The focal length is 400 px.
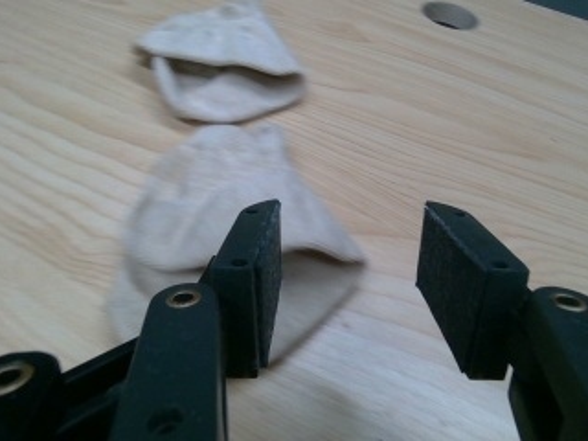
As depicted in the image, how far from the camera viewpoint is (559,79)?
11.16 inches

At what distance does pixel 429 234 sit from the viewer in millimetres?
96

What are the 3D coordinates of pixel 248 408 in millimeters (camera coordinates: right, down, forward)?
(-14, 61, 131)

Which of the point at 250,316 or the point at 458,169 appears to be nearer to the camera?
the point at 250,316

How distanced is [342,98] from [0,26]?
0.696ft

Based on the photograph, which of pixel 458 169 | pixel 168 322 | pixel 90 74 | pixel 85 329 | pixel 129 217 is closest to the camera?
pixel 168 322

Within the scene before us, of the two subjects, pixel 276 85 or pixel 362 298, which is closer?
pixel 362 298

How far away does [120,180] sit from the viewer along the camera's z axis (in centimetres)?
18.6

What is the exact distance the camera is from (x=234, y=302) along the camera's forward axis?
7.5cm

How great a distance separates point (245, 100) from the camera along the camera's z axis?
8.83 inches

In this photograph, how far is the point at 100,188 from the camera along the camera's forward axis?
18.2 centimetres

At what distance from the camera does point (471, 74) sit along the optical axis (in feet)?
0.90

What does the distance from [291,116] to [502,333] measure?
176 millimetres

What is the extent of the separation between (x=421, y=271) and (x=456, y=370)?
0.212 feet

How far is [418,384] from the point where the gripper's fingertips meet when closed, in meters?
0.07

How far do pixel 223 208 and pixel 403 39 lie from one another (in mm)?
212

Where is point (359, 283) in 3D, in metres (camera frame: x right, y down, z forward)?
(0.027, 0.026, 0.163)

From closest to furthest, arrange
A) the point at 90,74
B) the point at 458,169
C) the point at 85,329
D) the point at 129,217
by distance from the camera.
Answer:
the point at 85,329
the point at 129,217
the point at 458,169
the point at 90,74

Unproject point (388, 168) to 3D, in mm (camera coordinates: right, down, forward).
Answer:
(50, -27, 207)

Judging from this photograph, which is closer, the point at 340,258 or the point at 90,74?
the point at 340,258

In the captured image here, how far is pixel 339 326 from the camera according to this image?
151 mm

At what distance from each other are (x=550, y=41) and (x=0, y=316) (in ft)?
1.33

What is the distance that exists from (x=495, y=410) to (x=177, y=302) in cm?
12.3

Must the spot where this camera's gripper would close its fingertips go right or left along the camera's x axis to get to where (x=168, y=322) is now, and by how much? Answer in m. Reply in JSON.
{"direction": "left", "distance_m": 0.036}

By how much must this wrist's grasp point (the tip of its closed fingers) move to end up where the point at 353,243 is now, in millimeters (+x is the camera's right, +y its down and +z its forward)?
(10, 4, 61)

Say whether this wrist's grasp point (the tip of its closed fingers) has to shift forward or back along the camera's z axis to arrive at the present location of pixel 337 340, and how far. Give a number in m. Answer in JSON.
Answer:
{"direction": "forward", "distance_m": 0.036}

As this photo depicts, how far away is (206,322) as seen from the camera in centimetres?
6.5
